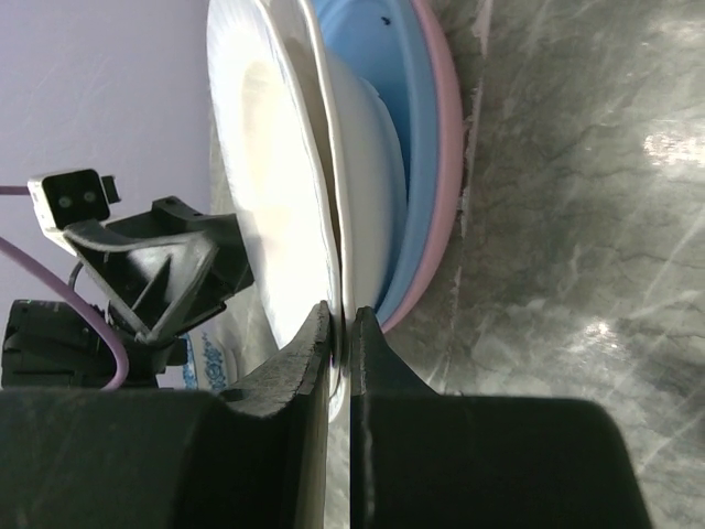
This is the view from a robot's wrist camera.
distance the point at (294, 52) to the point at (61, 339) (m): 0.315
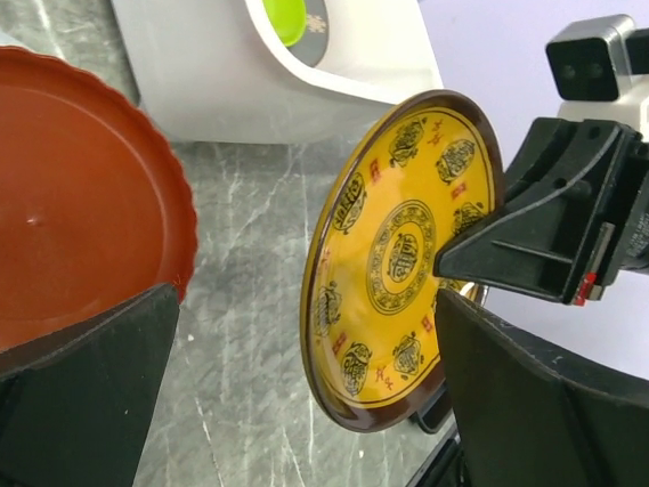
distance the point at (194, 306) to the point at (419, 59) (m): 0.330
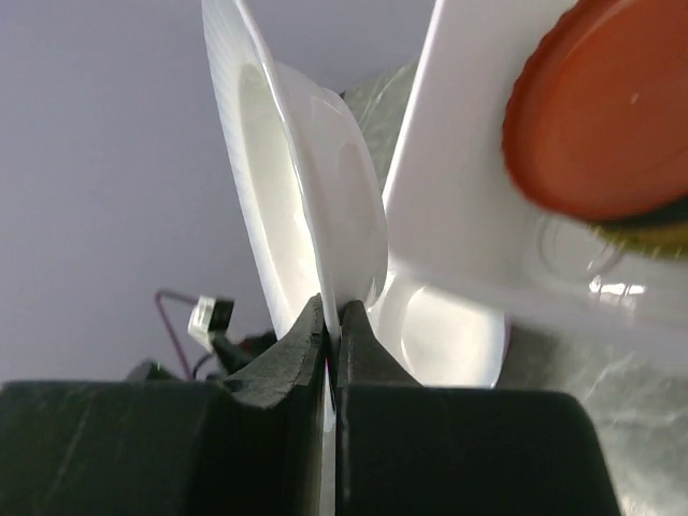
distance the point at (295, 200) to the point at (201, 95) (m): 0.609
